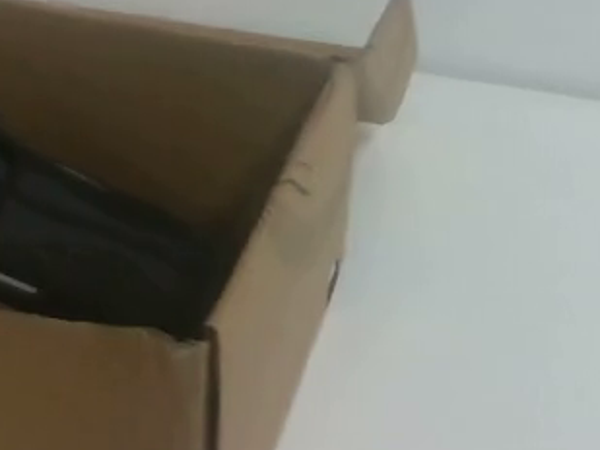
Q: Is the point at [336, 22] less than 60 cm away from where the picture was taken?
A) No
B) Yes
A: A)
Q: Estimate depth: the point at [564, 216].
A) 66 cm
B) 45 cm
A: A)
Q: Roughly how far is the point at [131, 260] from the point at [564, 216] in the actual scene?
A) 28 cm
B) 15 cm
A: A)
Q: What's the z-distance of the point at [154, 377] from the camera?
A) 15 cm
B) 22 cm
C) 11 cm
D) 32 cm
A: D)
